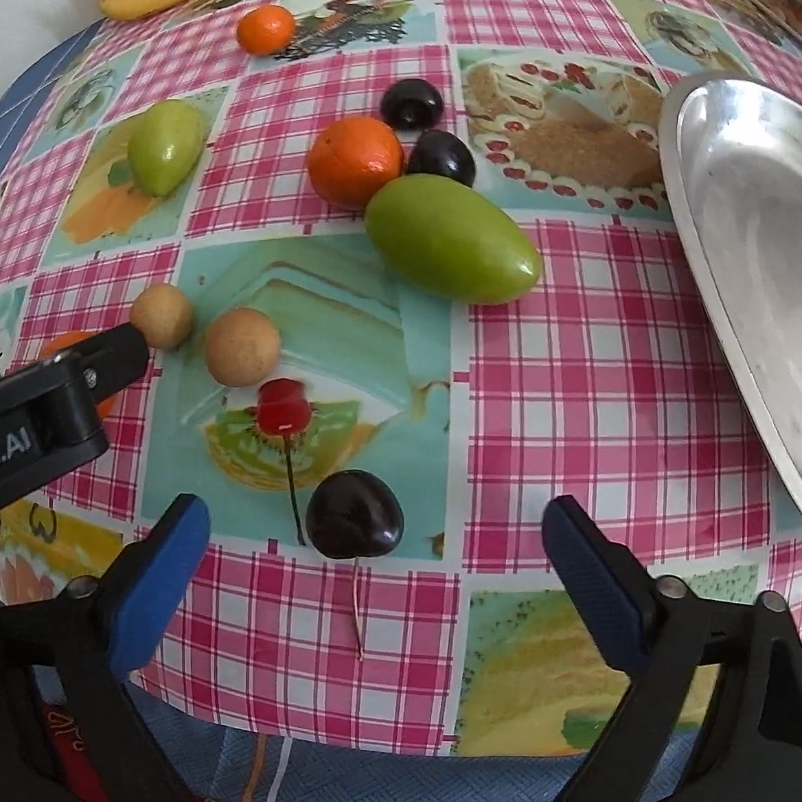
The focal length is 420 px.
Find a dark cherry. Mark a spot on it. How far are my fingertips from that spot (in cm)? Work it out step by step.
Where the fingertips would meet: at (375, 497), depth ≈ 12.9 cm
Dark cherry: at (353, 515), depth ≈ 10.9 cm
Ahead = object depth - fingertip depth = 10.9 - 12.9 = -2.0 cm
Right of the fingertips ≈ -0.6 cm
Down from the fingertips ≈ 0.0 cm
Distance = √(ahead² + right² + down²) = √((-2.0)² + (-0.6)² + 0.0²) = 2.1 cm
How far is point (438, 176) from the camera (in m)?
0.119
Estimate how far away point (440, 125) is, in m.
0.161
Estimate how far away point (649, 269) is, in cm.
12.9
